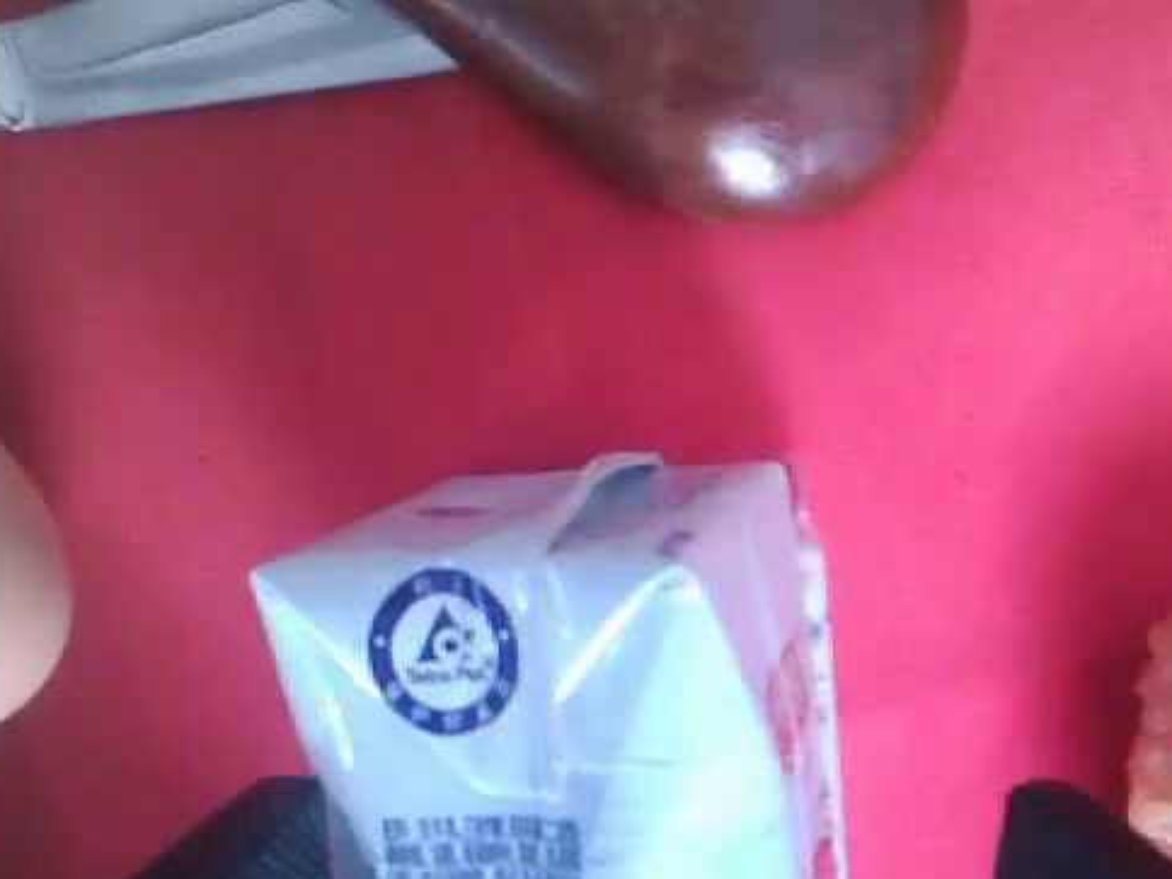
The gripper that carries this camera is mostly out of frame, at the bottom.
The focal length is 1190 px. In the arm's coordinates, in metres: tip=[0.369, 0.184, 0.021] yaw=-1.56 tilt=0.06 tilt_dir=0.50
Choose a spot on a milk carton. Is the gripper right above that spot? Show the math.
Milk carton: at (558, 676)
Spot straight below the gripper: (673, 870)
Error right in the picture ≈ -0.011 m
Error up in the picture ≈ 0.027 m
Picture right, in the arm's axes = (cos(yaw), sin(yaw)) = (cos(-1.56), sin(-1.56)) = (0.011, -1.000)
Picture up, in the arm's axes = (-sin(yaw), cos(yaw)) = (1.000, 0.011)
Move = error right × picture right + error up × picture up = -0.011 × (0.011, -1.000) + 0.027 × (1.000, 0.011) = (0.027, 0.011) m
Goal = tip + move = (0.369, 0.184) + (0.027, 0.011) = (0.396, 0.195) m
Length of the move = √(0.027² + 0.011²) = 0.029 m
Lined up (within 0.02 m)? 0.029 ≥ 0.02, so no
